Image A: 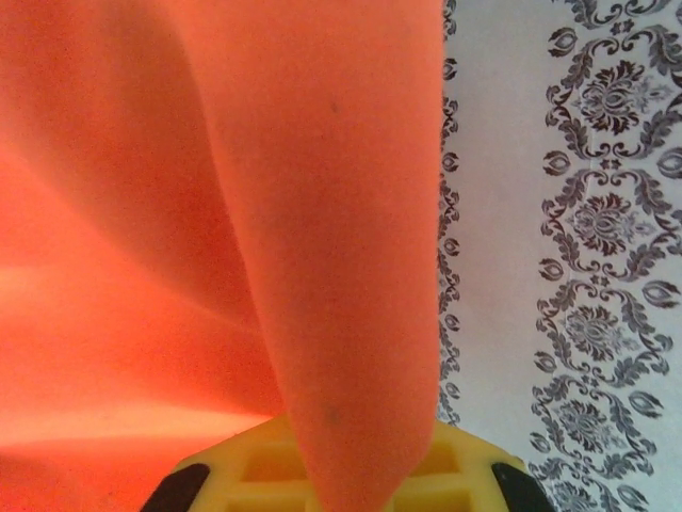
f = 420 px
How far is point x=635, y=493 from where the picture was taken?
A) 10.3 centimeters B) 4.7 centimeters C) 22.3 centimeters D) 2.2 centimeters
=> C
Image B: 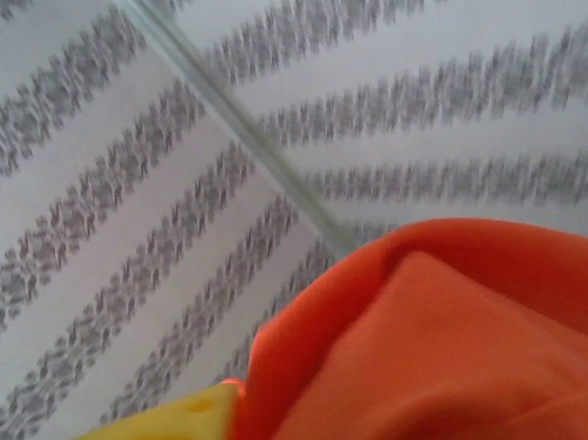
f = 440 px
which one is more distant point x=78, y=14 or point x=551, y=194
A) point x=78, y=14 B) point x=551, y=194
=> A
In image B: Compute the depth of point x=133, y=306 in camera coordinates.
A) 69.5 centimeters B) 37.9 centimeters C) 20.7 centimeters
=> A
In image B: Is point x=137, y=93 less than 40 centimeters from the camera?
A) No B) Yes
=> A
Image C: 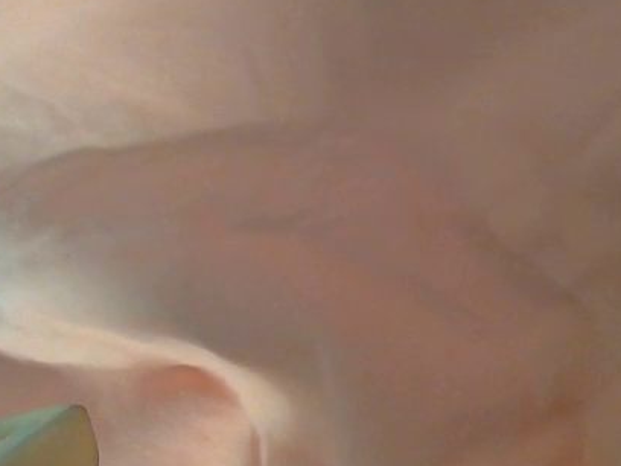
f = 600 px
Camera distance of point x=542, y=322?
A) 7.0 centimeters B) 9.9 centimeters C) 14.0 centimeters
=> B
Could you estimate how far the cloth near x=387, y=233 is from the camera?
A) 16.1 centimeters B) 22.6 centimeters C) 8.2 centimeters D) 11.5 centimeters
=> D
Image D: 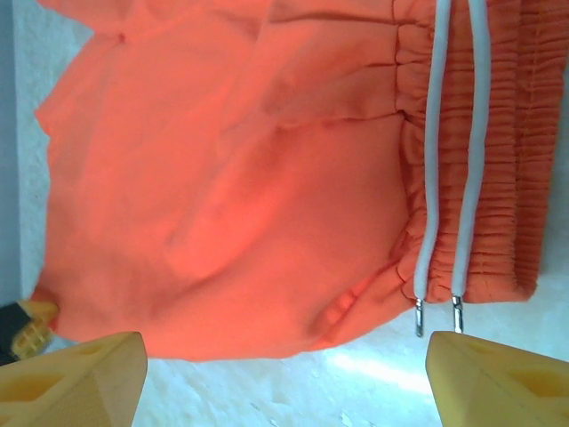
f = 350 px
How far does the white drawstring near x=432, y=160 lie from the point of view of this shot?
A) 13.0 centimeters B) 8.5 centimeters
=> A
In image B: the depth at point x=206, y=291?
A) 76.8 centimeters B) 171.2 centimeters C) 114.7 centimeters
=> A
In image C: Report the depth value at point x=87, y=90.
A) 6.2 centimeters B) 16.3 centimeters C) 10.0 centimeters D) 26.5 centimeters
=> B
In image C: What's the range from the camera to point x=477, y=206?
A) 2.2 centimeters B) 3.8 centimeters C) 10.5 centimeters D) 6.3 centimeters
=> C
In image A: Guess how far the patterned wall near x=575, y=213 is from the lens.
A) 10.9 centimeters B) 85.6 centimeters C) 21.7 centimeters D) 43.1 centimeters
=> C
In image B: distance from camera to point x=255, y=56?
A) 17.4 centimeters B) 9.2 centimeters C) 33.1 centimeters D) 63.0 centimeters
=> D
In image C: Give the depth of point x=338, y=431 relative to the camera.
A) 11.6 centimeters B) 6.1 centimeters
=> A
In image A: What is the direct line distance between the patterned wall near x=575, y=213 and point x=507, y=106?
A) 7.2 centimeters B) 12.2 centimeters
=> A
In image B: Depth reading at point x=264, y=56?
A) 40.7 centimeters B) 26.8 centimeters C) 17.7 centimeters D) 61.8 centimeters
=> D
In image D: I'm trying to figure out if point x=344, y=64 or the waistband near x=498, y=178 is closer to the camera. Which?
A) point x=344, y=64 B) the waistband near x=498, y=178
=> B
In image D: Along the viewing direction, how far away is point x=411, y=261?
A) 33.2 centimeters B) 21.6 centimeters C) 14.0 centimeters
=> C
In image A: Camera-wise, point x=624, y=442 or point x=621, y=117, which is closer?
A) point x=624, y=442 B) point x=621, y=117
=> B
